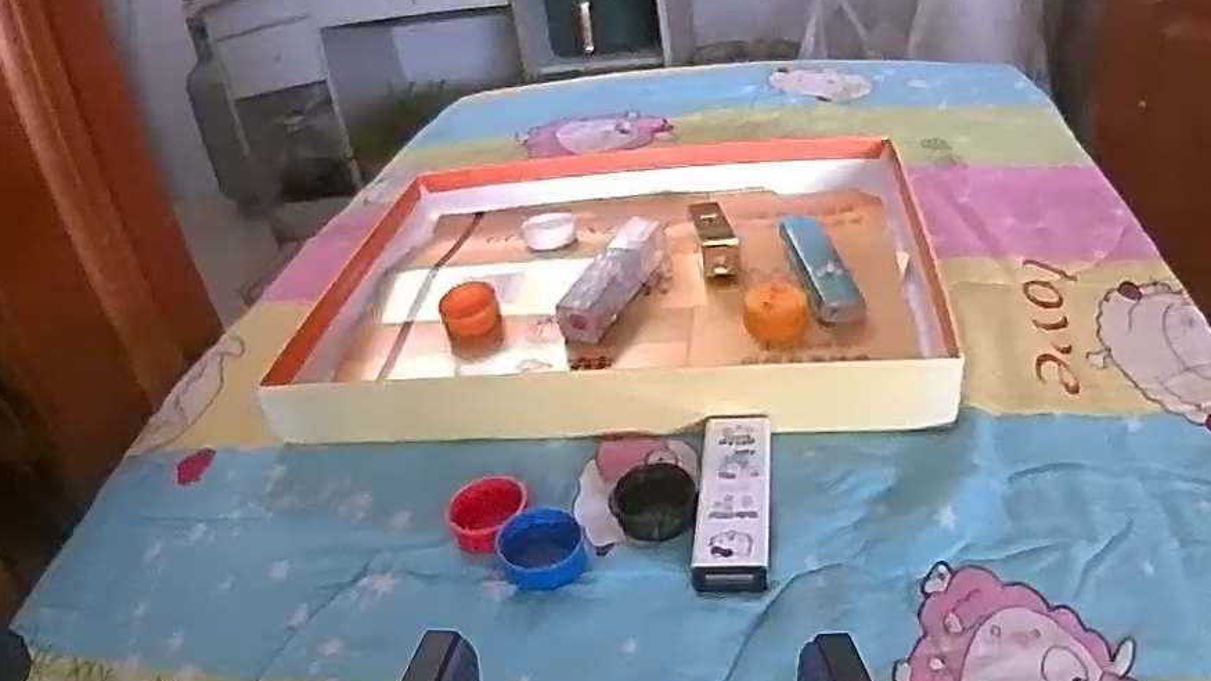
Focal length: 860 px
If the image is revealed gradually from the bottom up, which of the red cap @ (x=485, y=510) or the white cap @ (x=547, y=230) appears first?
=> The red cap.
Does the white cap @ (x=547, y=230) miss out on being the less distant of it and the red cap @ (x=485, y=510) from the lens?
=> Yes.
